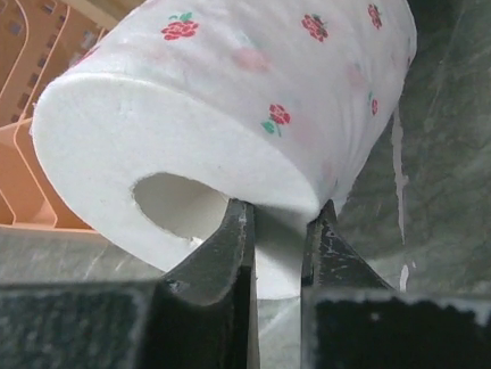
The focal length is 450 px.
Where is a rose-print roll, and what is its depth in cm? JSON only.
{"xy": [248, 84], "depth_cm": 11.1}
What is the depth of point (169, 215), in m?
0.15
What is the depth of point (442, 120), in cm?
20.6
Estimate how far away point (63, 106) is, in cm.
11.5
